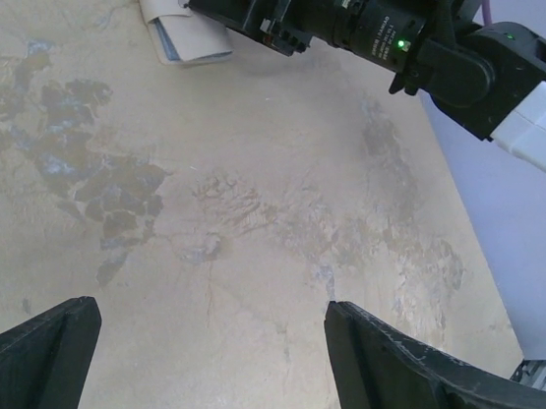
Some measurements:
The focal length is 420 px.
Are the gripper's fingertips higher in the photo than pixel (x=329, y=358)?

Yes.

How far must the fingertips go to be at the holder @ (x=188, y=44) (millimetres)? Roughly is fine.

Around 332 mm.

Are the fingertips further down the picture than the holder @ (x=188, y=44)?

Yes.

